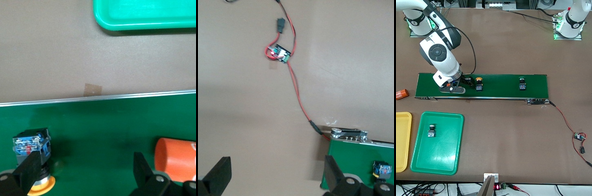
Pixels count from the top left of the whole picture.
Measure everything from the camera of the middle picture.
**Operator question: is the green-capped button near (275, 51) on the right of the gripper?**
no

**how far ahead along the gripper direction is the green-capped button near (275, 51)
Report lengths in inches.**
11.6

